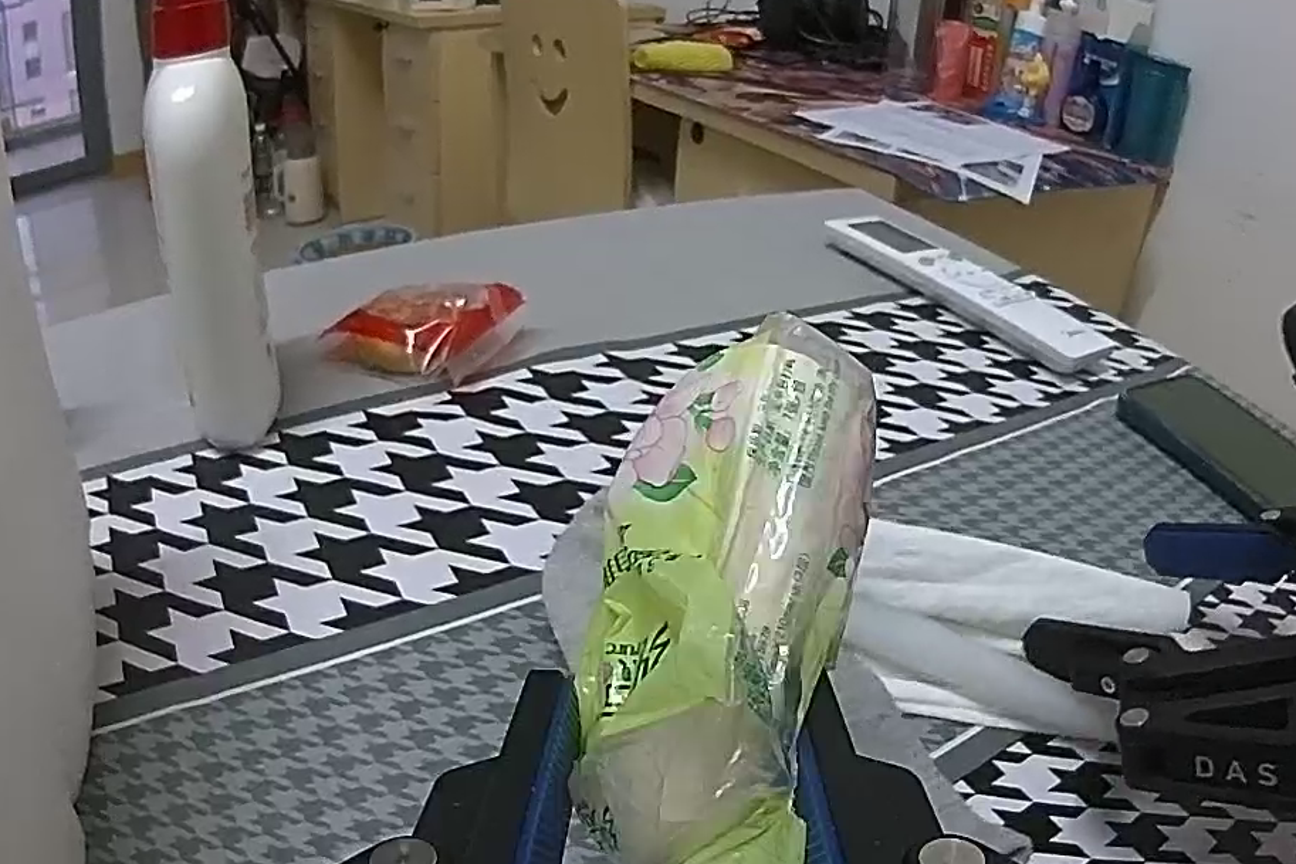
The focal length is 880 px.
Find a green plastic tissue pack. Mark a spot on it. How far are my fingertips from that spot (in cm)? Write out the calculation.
Where the fingertips would meet: at (673, 697), depth ~ 13.1 cm
Green plastic tissue pack: at (733, 617), depth ~ 10.7 cm
Forward = object depth - fingertip depth = 10.7 - 13.1 = -2.4 cm
Right of the fingertips ~ 0.7 cm
Down from the fingertips ~ -1.6 cm
Total distance = sqrt(forward**2 + right**2 + down**2) = sqrt((-2.4)**2 + 0.7**2 + (-1.6)**2) = 3.0 cm
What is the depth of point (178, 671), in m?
0.216
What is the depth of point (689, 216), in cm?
54.4
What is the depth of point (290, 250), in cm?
231.9
